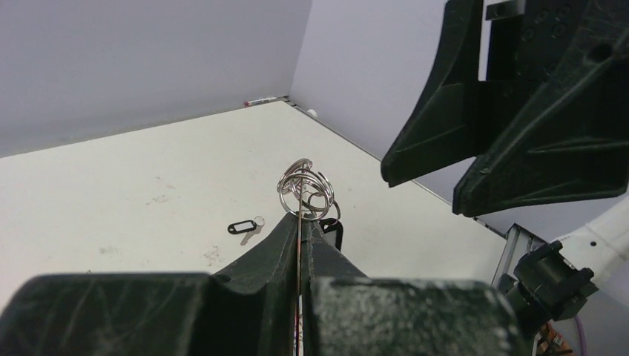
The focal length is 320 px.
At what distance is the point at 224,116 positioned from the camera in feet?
2.638

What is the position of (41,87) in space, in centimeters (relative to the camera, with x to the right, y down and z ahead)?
(-45.4, -15.9, 53.1)

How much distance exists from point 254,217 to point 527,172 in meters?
0.458

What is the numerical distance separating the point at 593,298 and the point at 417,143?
0.713 metres

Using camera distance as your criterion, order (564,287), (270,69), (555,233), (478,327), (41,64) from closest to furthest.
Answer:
(478,327) → (564,287) → (41,64) → (555,233) → (270,69)

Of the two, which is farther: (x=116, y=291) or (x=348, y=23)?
(x=348, y=23)

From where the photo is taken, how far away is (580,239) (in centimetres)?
42.0

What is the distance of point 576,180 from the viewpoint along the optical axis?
5.86 inches

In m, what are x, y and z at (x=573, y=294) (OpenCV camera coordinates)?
(0.340, 0.146, 0.413)

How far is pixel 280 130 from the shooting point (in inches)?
32.62

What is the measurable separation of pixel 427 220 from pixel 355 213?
0.557 feet

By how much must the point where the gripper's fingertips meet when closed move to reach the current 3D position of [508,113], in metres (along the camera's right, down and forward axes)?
(0.120, -0.057, 0.037)

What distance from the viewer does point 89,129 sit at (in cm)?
62.8

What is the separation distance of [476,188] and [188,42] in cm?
71.3

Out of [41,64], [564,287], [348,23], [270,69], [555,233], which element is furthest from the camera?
[270,69]

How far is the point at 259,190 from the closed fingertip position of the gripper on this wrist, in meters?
0.473

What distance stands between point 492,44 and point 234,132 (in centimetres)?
63.6

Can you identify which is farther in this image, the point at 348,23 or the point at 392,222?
the point at 348,23

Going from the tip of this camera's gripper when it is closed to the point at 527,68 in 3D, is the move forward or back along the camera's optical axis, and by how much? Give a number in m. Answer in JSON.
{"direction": "forward", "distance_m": 0.023}

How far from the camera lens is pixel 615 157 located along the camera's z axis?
0.141m

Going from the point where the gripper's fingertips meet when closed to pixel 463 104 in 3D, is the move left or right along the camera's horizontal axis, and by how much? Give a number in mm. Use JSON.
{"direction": "right", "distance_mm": 95}

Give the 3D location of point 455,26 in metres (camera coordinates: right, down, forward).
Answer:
(0.084, -0.092, 0.187)

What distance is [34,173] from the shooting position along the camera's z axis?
1.627 ft

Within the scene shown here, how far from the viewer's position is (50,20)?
0.490 metres

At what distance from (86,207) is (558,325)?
0.793 m

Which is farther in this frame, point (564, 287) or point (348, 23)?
point (348, 23)

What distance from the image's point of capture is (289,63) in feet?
3.176
